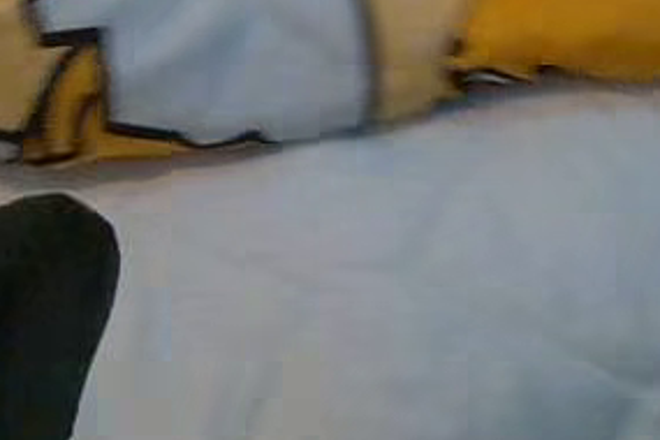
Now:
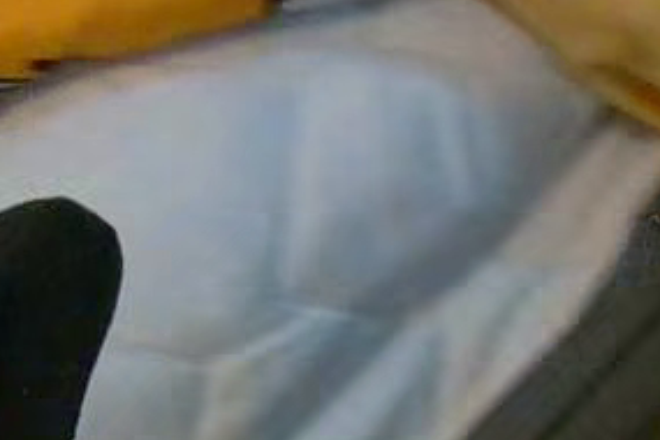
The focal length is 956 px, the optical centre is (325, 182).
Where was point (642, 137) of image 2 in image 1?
out of view
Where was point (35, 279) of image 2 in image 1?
on the gripper
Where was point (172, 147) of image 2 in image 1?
[652, 175]
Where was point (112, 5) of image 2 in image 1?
[629, 29]
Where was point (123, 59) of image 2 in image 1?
[614, 83]
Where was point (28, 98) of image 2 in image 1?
[515, 98]
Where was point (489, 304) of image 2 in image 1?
out of view
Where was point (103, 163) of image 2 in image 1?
[581, 172]
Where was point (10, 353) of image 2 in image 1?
on the gripper
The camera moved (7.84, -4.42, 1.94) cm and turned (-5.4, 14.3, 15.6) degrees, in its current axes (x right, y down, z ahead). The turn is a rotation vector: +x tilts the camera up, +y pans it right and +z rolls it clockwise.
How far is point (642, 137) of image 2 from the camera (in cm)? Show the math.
Match in image 1: out of view, so can't triangulate
Estimated depth ≈ 40.4 cm
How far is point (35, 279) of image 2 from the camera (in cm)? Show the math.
Match in image 1: it moves with the camera, so can't triangulate
Estimated depth ≈ 8.2 cm
